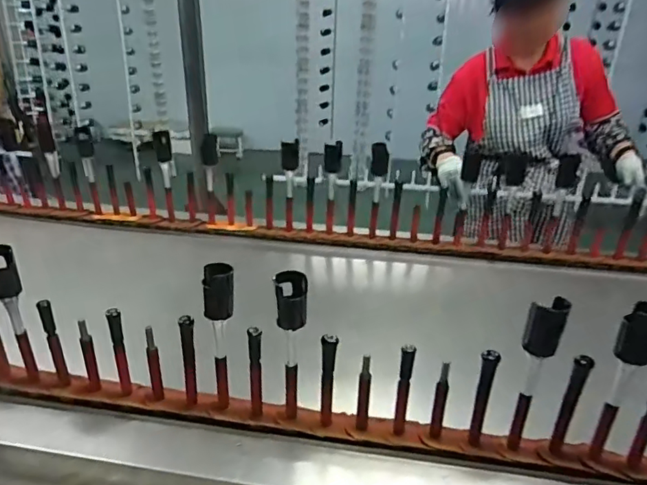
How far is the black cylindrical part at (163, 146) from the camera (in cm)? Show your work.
Endpoints: (159, 130), (164, 163)
Physical span: about 8.2 cm
Apparent span = sqrt((164 - 159)^2 + (163 - 130)^2) = 33 px
Focal length: about 530 px
Depth = focal length * physical span / apparent span = 530 * 8.2 / 33 = 131.7 cm
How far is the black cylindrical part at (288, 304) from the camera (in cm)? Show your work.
Endpoints: (289, 270), (294, 331)
Physical span: about 7.9 cm
Apparent span = sqrt((294 - 289)^2 + (331 - 270)^2) = 61 px
Depth = focal length * physical span / apparent span = 530 * 7.9 / 61 = 68.6 cm
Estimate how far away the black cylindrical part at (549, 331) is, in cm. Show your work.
Endpoints: (557, 296), (539, 358)
Physical span: about 7.9 cm
Apparent span = sqrt((557 - 539)^2 + (358 - 296)^2) = 65 px
Depth = focal length * physical span / apparent span = 530 * 7.9 / 65 = 64.4 cm
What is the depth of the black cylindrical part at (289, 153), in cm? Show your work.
Endpoints: (293, 141), (293, 172)
Physical span: about 7.4 cm
Apparent span = 172 - 141 = 31 px
Depth = focal length * physical span / apparent span = 530 * 7.4 / 31 = 126.5 cm
